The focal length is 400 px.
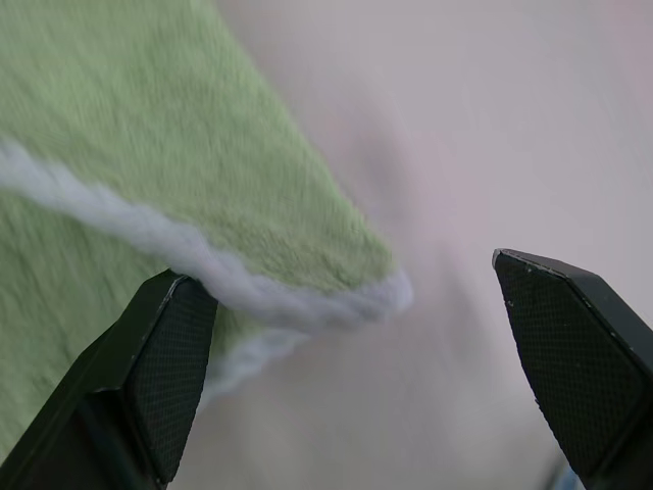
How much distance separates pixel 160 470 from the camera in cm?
6.6

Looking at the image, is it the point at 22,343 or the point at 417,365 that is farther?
the point at 417,365

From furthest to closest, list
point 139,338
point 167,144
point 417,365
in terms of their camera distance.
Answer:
point 417,365 → point 167,144 → point 139,338

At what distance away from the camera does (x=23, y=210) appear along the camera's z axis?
0.079m

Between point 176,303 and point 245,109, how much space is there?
5.3 centimetres

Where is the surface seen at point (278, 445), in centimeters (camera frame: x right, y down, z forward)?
(-1.1, 5.3, 10.5)

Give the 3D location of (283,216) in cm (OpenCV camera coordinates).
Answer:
(-0.9, -0.6, 9.4)

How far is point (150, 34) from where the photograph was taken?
0.100 metres

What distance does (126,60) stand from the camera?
9.5 centimetres

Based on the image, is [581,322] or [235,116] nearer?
[581,322]

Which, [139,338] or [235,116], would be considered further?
[235,116]

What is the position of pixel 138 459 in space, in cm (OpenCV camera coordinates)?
(-2.9, 3.4, 6.2)

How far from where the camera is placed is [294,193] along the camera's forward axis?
0.321ft

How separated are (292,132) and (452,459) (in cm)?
11.9

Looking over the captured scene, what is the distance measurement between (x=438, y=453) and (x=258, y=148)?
11.4 cm

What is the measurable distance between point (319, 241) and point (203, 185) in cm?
3.0

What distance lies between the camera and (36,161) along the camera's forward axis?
79mm

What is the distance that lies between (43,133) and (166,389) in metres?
0.058

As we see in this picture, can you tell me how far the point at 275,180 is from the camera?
98mm

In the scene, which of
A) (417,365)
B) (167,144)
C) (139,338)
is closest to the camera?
(139,338)

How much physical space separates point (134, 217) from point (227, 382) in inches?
1.63

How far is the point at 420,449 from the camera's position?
0.131m

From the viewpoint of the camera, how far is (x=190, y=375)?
0.077 meters
